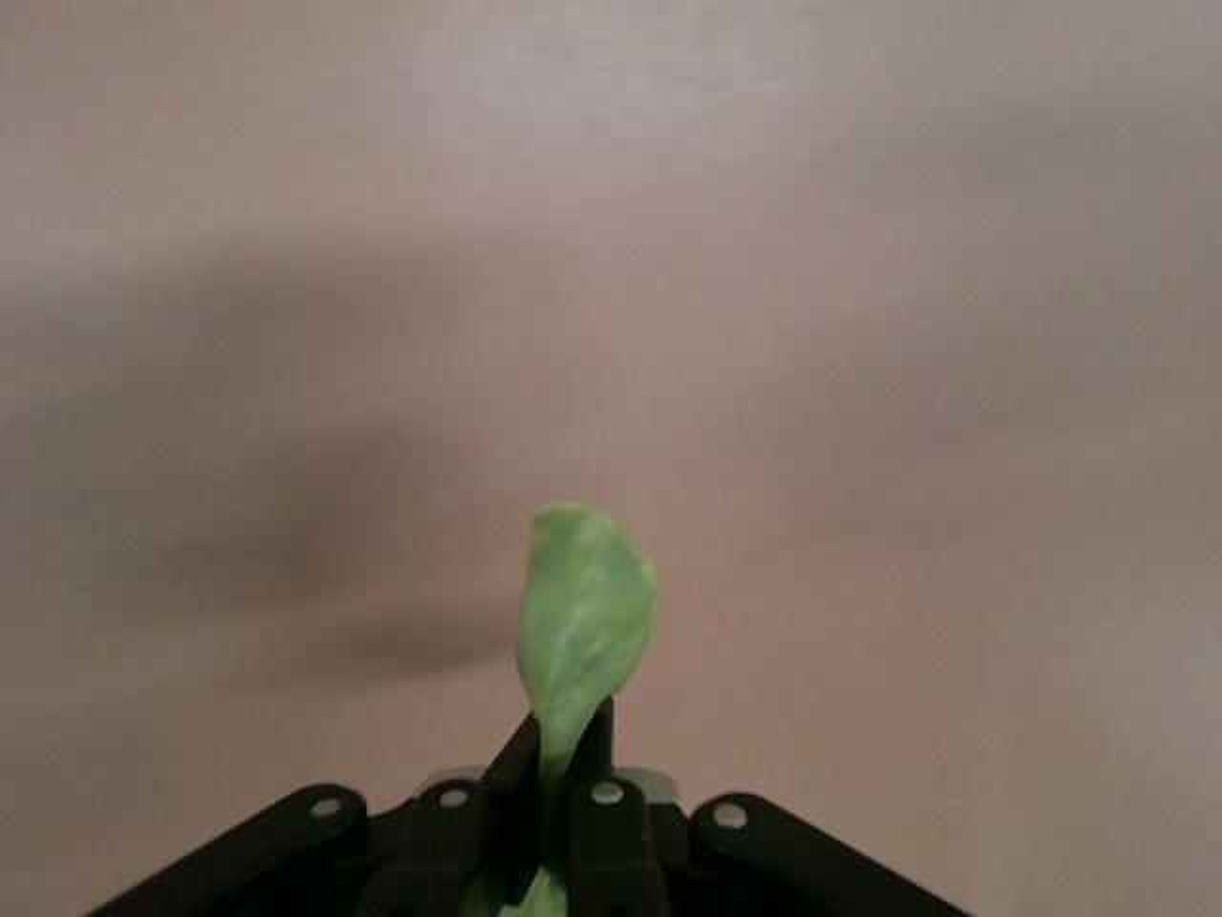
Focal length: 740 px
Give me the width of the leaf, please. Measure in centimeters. 2.5 cm
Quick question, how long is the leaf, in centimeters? 5.2 cm
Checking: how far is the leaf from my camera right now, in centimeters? 14.4 cm
